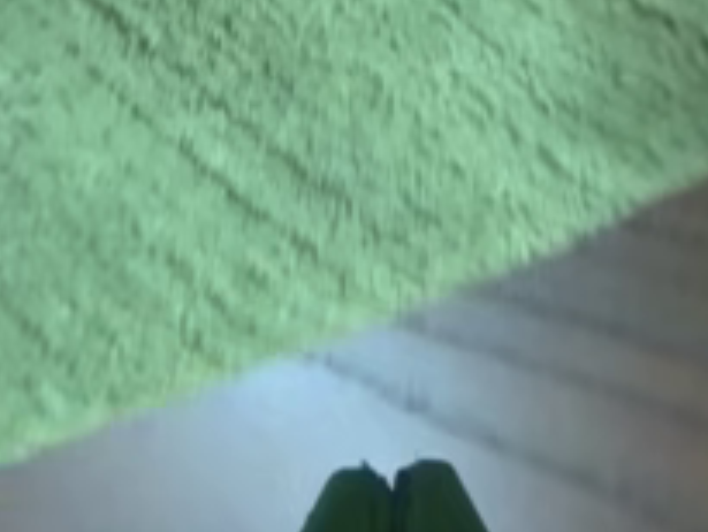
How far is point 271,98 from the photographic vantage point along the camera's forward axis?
0.15 m

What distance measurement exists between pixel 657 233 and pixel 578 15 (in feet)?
0.10

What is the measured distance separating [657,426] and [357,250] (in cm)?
4.8

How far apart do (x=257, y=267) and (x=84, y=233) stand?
1.01 inches

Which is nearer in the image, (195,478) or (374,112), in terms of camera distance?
(374,112)

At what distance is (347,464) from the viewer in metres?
0.17

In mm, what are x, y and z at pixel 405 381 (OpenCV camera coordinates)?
(8, 16, 165)

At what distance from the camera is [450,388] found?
0.536ft

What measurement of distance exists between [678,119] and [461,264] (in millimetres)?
34

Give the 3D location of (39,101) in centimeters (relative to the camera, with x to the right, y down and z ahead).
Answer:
(-4.4, -2.3, 15.5)

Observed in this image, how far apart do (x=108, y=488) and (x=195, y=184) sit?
0.203 ft

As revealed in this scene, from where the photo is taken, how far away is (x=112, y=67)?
150mm

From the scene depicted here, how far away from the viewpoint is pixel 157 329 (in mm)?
165

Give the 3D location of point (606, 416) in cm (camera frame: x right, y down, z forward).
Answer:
(3.5, 2.0, 15.8)

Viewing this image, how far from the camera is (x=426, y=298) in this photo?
0.515ft

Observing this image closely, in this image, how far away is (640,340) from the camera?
153mm

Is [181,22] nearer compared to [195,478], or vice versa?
[181,22]

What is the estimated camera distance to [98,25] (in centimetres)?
14.9

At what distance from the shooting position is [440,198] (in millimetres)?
148

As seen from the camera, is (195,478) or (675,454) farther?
(195,478)

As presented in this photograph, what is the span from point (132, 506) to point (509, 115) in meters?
0.09
